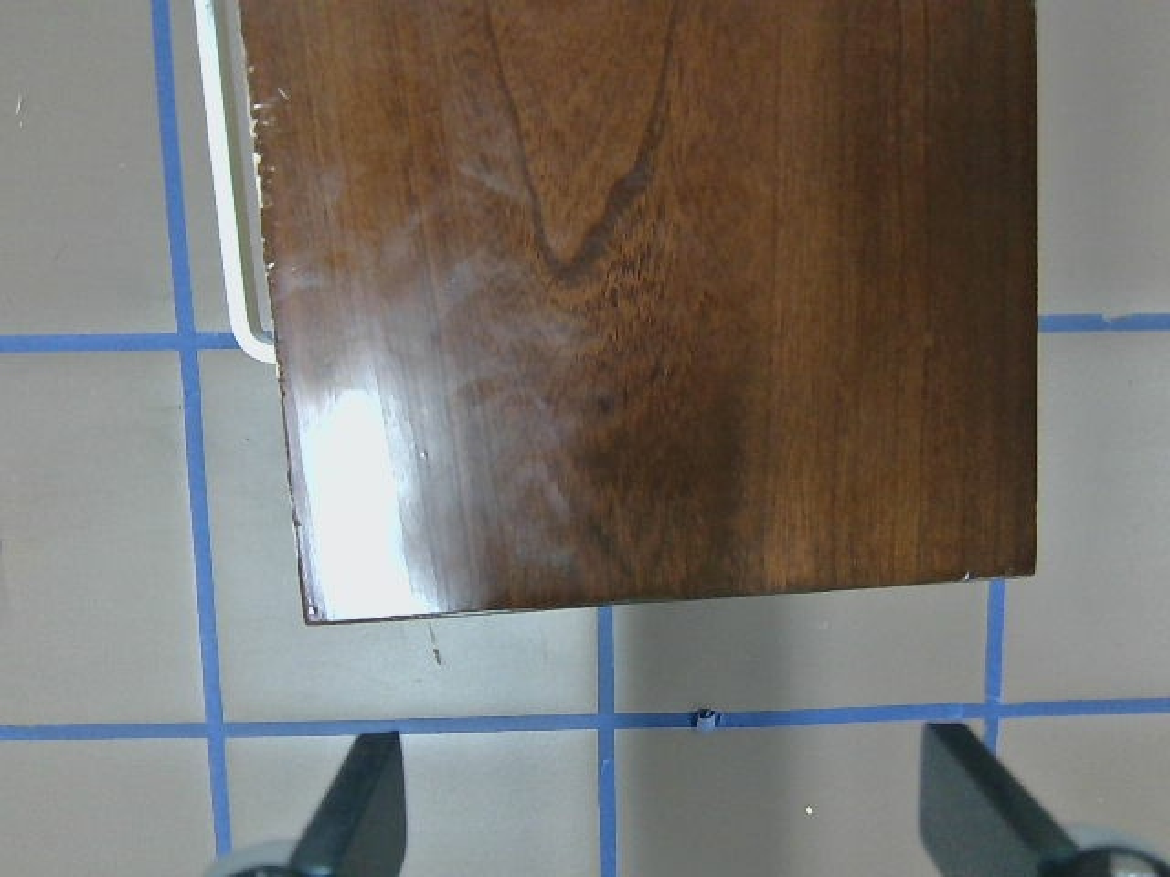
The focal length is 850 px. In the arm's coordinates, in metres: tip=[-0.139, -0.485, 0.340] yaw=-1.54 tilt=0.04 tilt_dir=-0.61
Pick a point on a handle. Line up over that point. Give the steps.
Handle: at (249, 333)
Spot straight below the gripper: (619, 573)
Offset right in the picture ≈ -0.143 m
Offset up in the picture ≈ 0.089 m
Picture right, in the arm's axes = (cos(yaw), sin(yaw)) = (cos(-1.54), sin(-1.54)) = (0.031, -1.000)
Picture up, in the arm's axes = (-sin(yaw), cos(yaw)) = (1.000, 0.031)
Move = offset right * picture right + offset up * picture up = -0.143 * (0.031, -1.000) + 0.089 * (1.000, 0.031) = (0.085, 0.146) m
Goal = tip + move = (-0.139, -0.485) + (0.085, 0.146) = (-0.054, -0.339) m
Length of the move = sqrt(0.085^2 + 0.146^2) = 0.169 m
Lined up to begin with (within 0.02 m)? 0.169 >= 0.02, so no
